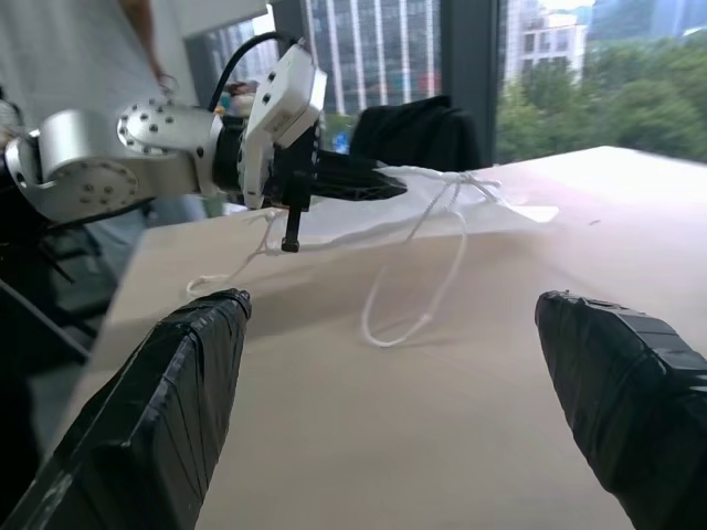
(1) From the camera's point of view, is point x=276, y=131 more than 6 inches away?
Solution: Yep.
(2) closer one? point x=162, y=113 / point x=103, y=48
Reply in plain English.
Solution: Comparing point x=162, y=113 and point x=103, y=48, the smaller distance from the camera belongs to point x=162, y=113.
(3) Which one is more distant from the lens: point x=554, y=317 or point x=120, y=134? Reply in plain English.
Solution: Of the pair point x=554, y=317 and point x=120, y=134, the one farther out is point x=120, y=134.
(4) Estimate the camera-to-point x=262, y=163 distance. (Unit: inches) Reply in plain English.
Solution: From the lens, point x=262, y=163 is about 10.4 inches away.
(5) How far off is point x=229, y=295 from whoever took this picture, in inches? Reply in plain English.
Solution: From the viewpoint of this photo, point x=229, y=295 is 4.0 inches away.
